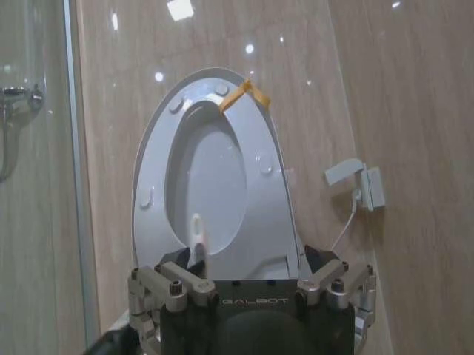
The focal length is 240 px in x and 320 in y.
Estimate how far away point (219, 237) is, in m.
0.593
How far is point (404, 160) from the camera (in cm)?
55.8
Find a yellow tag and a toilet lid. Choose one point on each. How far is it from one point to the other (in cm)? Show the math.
Yellow tag: pixel (247, 86), depth ≈ 61.3 cm
Toilet lid: pixel (209, 166), depth ≈ 64.8 cm
Offset across the image ≈ 18.1 cm
Depth offset = 64.8 − 61.3 = 3.5 cm
Total distance = √(offset across the image² + depth offset²) = √(18.1² + 3.5²) = 18.4 cm
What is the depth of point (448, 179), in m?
0.431
